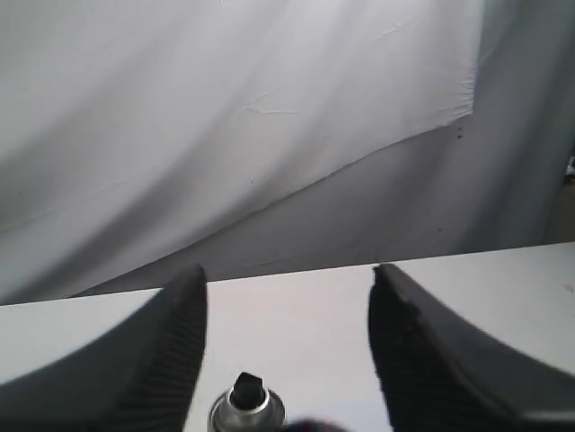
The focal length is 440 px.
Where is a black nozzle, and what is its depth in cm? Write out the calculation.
Pixel: (248, 393)
Endpoints: (233, 387), (264, 398)
Size in the image = sqrt((264 - 233)**2 + (398 - 387)**2) = 33 px
True size ~ 2.4 cm
Depth = focal length * true size / size in the image = 440 * 2.4 / 33 = 32.0 cm
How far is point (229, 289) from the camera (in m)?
0.698
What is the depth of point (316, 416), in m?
0.481
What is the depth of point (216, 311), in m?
0.648
